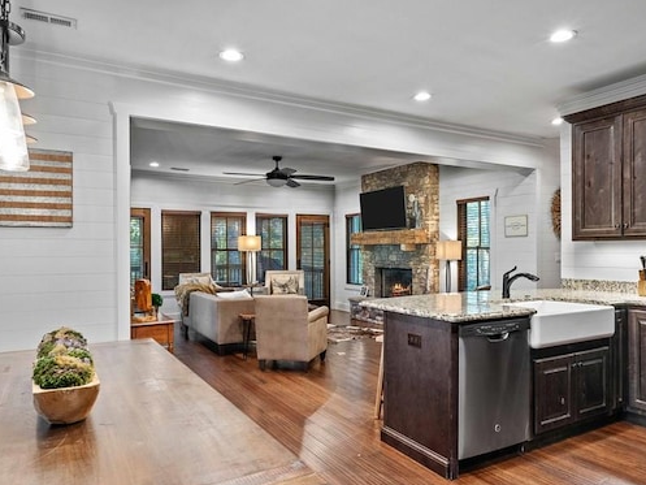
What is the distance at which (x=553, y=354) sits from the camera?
125 inches

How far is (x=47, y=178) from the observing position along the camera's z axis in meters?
3.59

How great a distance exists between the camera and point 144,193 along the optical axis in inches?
370

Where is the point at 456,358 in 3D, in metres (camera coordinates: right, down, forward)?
(0.76, 0.66, 2.73)

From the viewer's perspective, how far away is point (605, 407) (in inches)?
138

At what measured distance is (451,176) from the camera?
8236 millimetres

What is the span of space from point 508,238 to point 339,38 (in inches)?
187

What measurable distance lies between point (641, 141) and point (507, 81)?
47.1 inches

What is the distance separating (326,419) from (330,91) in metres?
2.89

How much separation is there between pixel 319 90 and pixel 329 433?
296cm

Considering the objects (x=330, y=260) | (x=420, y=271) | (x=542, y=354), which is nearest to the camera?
(x=542, y=354)

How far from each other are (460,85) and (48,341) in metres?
3.89

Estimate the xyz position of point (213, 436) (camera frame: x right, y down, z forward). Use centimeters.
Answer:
(-29, 51, 125)

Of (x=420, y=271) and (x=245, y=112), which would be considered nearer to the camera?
(x=245, y=112)

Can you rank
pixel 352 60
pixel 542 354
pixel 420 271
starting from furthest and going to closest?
pixel 420 271 > pixel 352 60 > pixel 542 354

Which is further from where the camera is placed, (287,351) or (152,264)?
(152,264)

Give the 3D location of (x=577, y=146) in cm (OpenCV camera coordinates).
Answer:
(237, -89, 452)

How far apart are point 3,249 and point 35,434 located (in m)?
2.72

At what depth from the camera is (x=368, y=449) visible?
3.16 meters

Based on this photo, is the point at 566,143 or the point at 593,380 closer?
the point at 593,380

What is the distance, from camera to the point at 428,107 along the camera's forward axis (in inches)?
199

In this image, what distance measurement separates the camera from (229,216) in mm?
10300

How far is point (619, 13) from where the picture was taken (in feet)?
10.2
